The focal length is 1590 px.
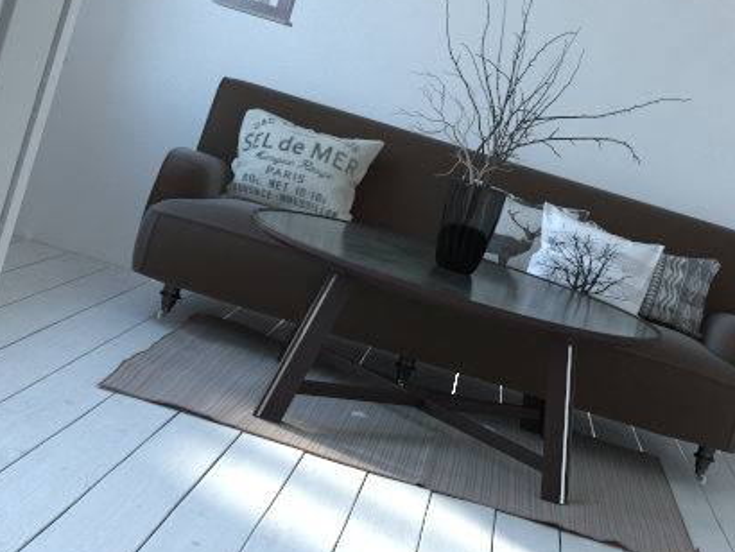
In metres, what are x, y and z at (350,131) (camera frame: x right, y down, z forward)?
(-0.06, -0.54, 5.91)

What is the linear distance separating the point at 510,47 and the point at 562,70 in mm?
220

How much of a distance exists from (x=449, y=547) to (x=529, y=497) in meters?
0.74

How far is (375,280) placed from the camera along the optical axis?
169 inches

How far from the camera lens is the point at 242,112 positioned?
5.92 metres

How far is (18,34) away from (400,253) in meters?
2.74

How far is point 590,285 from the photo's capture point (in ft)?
18.1

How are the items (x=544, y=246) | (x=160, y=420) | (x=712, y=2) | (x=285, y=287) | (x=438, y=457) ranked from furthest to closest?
(x=712, y=2), (x=544, y=246), (x=285, y=287), (x=438, y=457), (x=160, y=420)

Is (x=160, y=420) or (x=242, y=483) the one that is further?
(x=160, y=420)

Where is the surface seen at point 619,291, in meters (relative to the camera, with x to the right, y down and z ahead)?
(0.88, 0.05, 5.51)

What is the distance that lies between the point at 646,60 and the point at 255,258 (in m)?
1.80

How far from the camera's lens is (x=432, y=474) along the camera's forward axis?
4.40 meters

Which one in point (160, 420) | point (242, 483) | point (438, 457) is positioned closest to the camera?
point (242, 483)

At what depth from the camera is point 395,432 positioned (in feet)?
15.7

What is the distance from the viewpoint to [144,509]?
3401mm

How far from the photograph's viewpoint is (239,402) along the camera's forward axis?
4578 mm

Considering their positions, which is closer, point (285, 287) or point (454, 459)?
point (454, 459)

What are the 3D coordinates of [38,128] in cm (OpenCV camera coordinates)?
(-50, -23, 247)

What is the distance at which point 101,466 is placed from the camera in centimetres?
361

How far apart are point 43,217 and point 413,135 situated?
1.49 metres

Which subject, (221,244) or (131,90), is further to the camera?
(131,90)

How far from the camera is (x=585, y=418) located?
596cm

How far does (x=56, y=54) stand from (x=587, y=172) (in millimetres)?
3868
